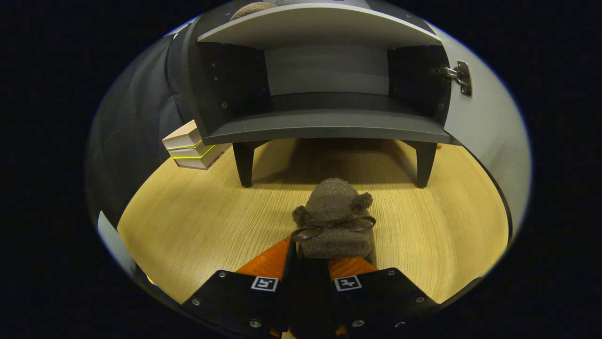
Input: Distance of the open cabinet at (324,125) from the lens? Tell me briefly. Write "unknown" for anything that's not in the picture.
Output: The open cabinet at (324,125) appears at a camera distance of 15 centimetres.
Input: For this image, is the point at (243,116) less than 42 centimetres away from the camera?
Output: Yep.
